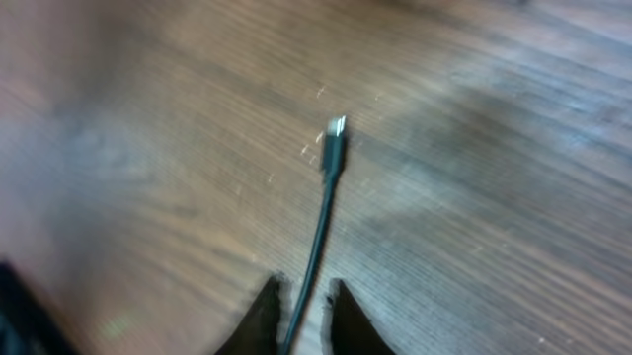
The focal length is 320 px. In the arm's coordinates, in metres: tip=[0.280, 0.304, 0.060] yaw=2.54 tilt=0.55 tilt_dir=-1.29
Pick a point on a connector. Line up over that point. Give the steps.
Connector: pixel (334, 146)
Spot straight below the gripper: (374, 235)
Offset right in the image ≈ -0.020 m
Offset up in the image ≈ 0.043 m
Image right, in the arm's axes = (cos(yaw), sin(yaw)) = (cos(2.54), sin(2.54)) = (-0.824, 0.566)
Image up, in the arm's axes = (-sin(yaw), cos(yaw)) = (-0.566, -0.824)
Move = offset right * image right + offset up * image up = -0.020 * (-0.824, 0.566) + 0.043 * (-0.566, -0.824) = (-0.008, -0.047) m
Goal = tip + move = (0.280, 0.304) + (-0.008, -0.047) = (0.272, 0.257) m
Distance to move = sqrt((-0.008)^2 + (-0.047)^2) = 0.048 m
Lined up before moving (within 0.02 m)? 0.048 >= 0.02, so no
